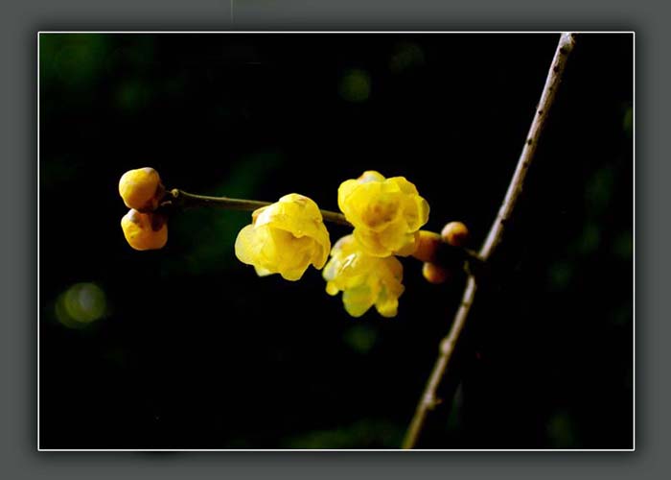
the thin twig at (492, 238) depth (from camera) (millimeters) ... 285
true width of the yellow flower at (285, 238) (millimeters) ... 20
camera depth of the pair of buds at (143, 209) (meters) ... 0.258
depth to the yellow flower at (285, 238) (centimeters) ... 25.7
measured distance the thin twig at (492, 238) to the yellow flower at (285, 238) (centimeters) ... 5.5
